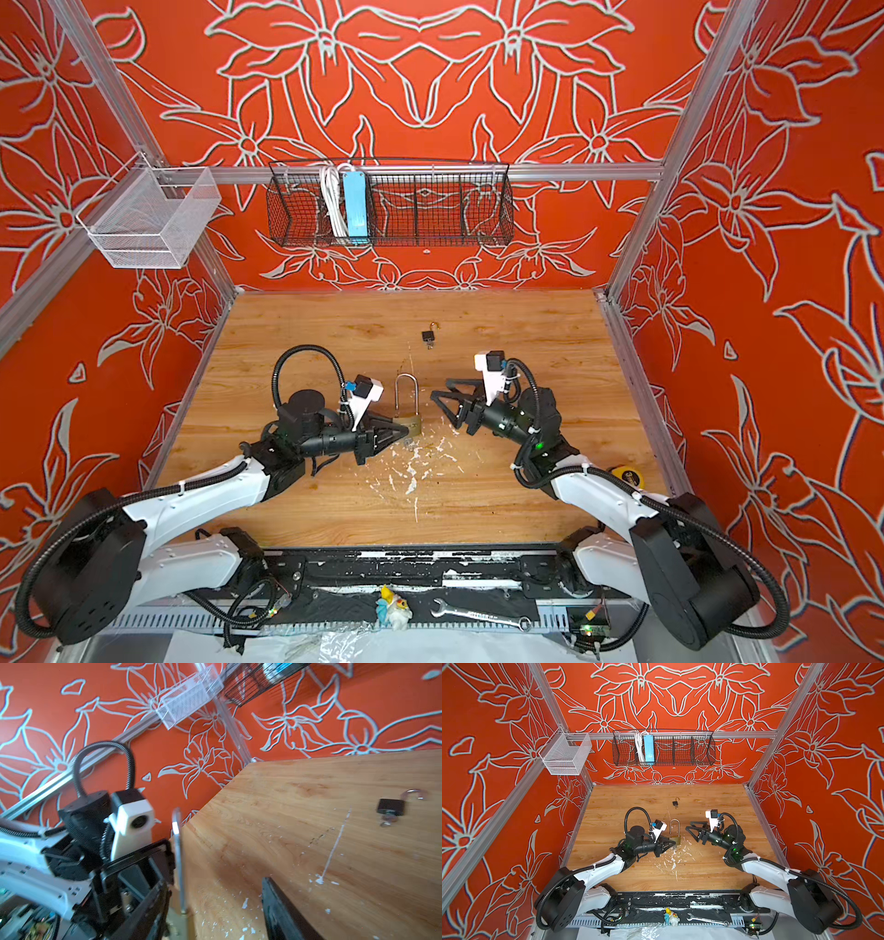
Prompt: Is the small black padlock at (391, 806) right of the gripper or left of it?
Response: Right

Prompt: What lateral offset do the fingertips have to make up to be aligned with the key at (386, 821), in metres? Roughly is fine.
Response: Right 0.30 m

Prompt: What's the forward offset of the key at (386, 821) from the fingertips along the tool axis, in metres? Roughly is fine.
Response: ~0.16 m

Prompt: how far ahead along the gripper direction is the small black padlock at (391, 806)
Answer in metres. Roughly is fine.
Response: ~0.17 m

